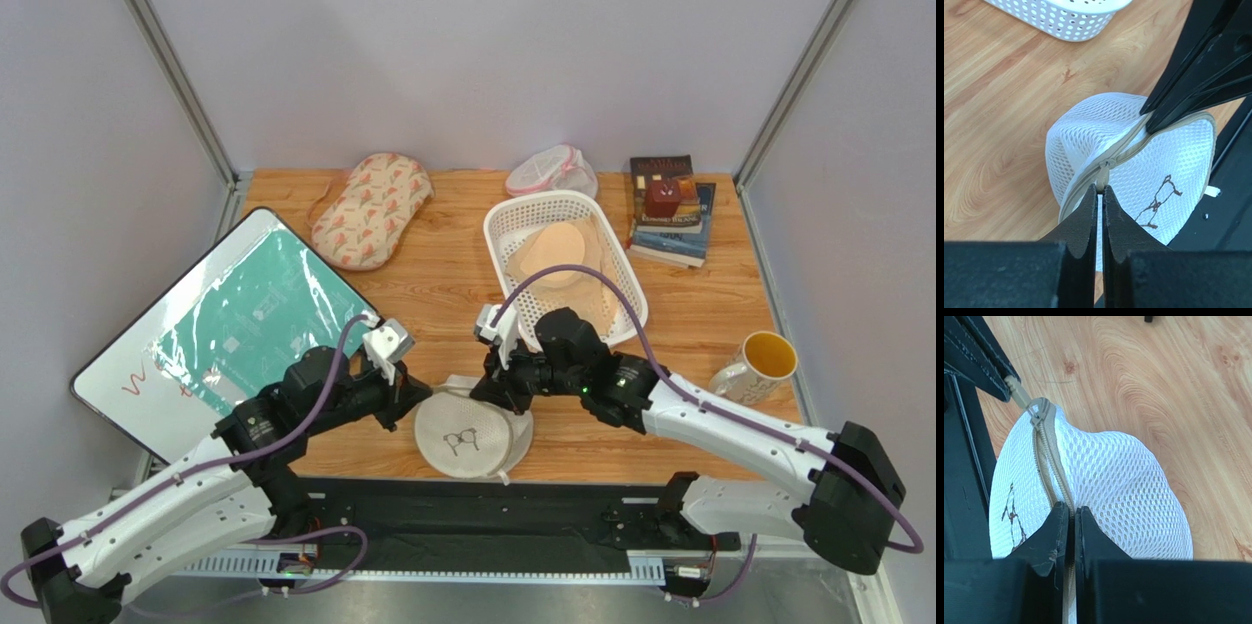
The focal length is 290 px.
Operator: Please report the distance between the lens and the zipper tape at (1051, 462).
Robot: 141 mm
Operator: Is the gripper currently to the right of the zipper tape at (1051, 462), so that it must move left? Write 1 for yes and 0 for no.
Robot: 1
